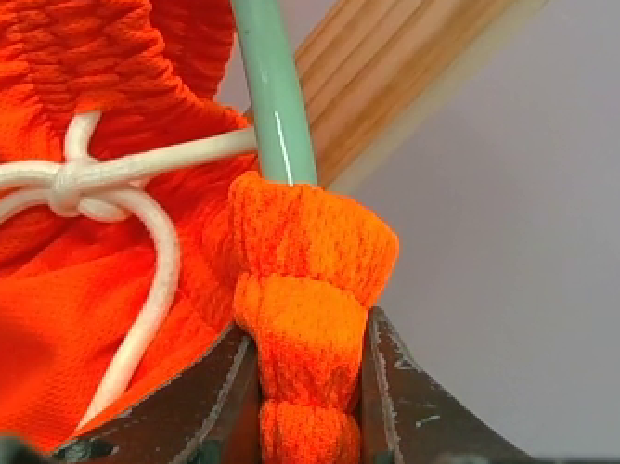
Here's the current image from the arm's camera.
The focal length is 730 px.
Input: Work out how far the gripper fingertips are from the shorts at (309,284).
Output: 2.3cm.
